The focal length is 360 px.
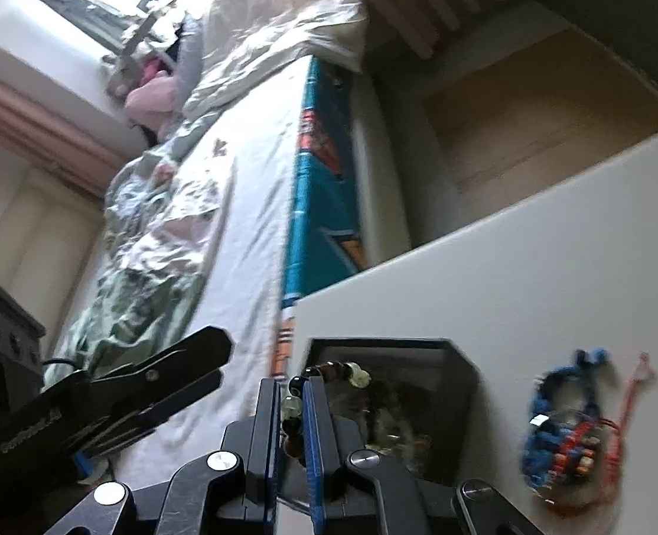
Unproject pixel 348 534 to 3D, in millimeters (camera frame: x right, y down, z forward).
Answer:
(6, 56, 62)

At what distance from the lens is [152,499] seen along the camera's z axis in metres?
0.060

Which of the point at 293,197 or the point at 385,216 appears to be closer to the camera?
the point at 293,197

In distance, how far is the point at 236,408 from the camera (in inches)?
13.55

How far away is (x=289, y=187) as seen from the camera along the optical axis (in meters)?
0.522

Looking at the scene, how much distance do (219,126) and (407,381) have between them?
3.384 ft

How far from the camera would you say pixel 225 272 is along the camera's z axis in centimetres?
50.9

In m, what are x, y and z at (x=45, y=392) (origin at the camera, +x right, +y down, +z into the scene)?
(-0.096, 0.041, 0.091)

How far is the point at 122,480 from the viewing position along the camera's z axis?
0.426m

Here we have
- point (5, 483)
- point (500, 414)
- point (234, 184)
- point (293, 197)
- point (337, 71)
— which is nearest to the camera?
point (5, 483)

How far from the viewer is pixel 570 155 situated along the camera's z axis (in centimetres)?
70.1

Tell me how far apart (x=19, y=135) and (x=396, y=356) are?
242.7cm

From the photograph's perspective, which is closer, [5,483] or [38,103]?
[5,483]

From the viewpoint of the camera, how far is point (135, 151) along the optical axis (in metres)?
1.862

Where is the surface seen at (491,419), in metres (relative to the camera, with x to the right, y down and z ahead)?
(0.103, 0.090, 0.196)

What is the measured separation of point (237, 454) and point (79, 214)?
2.585 m

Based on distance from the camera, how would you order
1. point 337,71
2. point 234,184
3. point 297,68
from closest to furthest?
1. point 234,184
2. point 297,68
3. point 337,71

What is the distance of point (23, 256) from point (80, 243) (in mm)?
411

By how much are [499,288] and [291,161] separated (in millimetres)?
412

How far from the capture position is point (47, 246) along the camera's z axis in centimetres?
179.8

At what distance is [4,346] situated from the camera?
0.131m

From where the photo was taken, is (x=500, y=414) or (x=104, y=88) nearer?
(x=500, y=414)

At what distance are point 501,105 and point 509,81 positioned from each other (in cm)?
12.2
